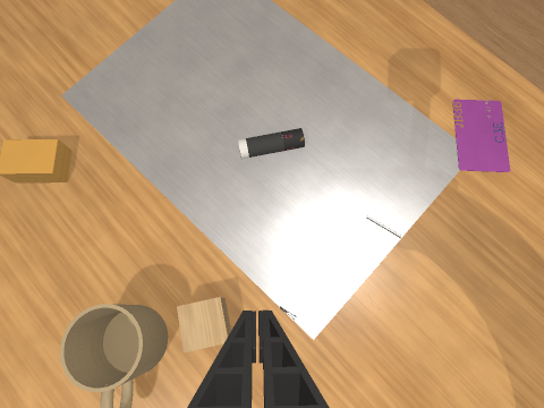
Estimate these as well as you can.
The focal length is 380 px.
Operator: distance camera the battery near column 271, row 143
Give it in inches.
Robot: That's 15.8 in.
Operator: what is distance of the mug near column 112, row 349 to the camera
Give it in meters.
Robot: About 0.362 m.
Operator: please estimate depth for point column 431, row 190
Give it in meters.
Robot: 0.409 m from the camera.
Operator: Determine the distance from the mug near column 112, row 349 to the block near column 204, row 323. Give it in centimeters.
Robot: Roughly 10.4 cm.
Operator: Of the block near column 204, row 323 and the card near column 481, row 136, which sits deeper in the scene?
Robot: I think the card.
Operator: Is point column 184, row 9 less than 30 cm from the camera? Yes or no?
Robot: no
